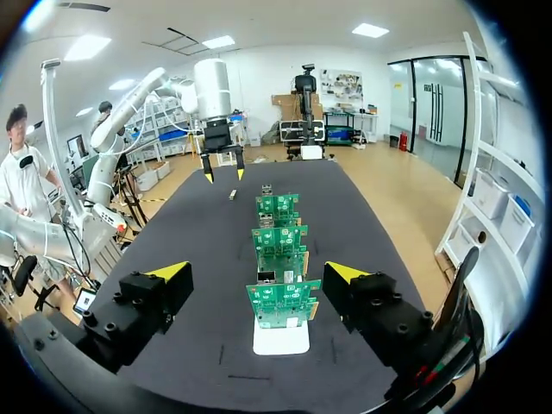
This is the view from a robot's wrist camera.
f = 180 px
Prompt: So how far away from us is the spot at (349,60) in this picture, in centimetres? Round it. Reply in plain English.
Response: 295 centimeters, roughly.

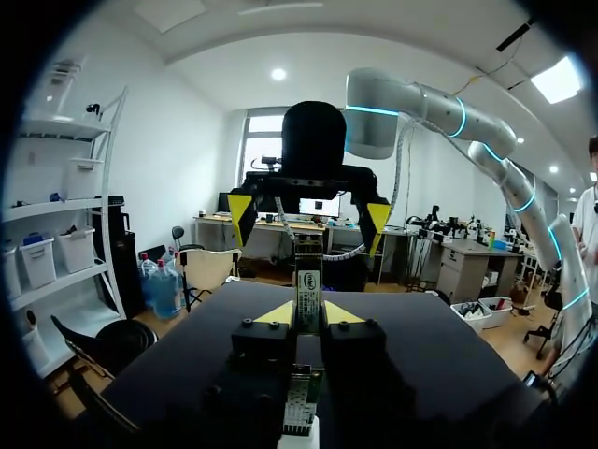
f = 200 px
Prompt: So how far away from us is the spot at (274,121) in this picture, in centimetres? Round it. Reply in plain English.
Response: 296 centimeters, roughly.

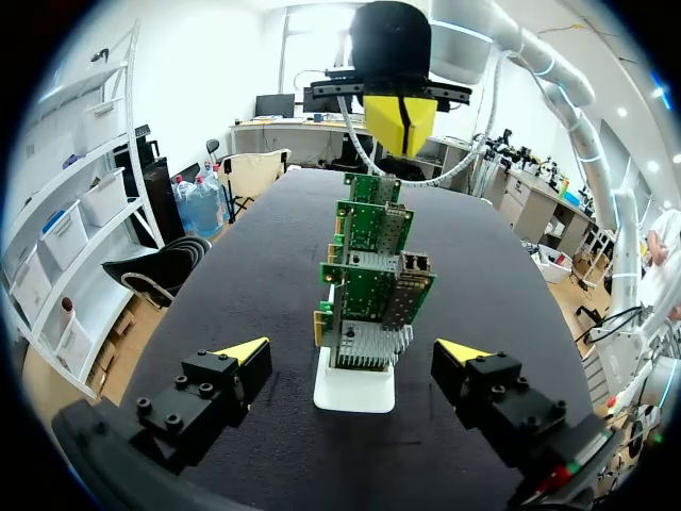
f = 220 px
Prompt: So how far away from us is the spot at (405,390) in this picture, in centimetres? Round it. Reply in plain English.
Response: 20 centimeters, roughly.

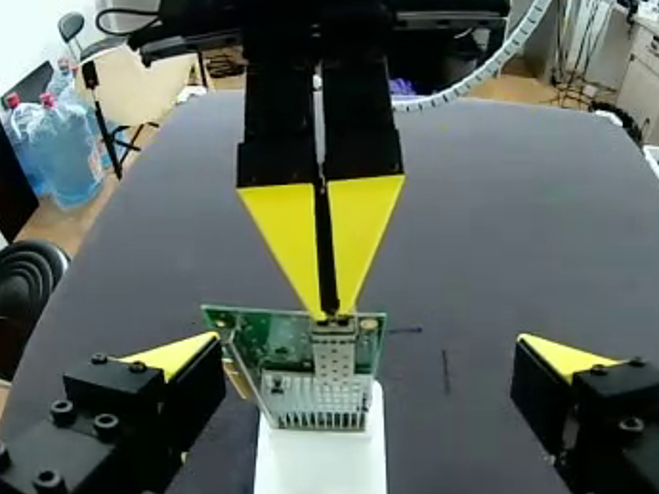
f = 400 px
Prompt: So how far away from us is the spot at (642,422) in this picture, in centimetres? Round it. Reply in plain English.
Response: 6 centimeters, roughly.

